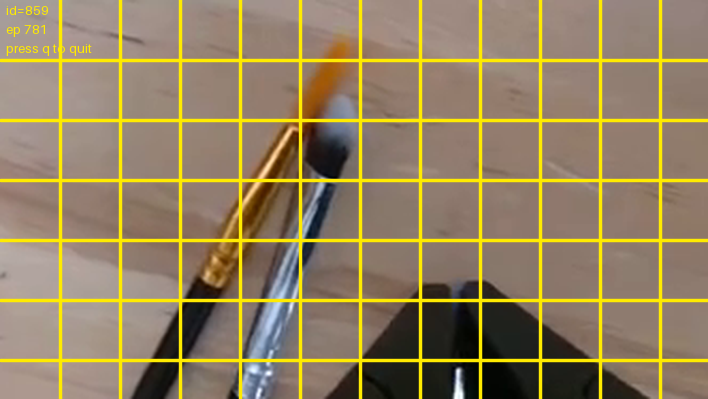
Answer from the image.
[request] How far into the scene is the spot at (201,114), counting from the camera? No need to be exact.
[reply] 4 inches
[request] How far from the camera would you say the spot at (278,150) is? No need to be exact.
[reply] 4 inches
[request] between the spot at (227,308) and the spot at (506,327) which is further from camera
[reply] the spot at (227,308)
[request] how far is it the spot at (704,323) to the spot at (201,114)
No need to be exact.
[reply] 3 inches
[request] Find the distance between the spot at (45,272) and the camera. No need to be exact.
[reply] 5 inches
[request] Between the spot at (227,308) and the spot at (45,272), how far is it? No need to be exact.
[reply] 1 inch
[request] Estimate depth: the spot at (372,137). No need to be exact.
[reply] 4 inches
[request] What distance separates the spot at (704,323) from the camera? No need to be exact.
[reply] 4 inches
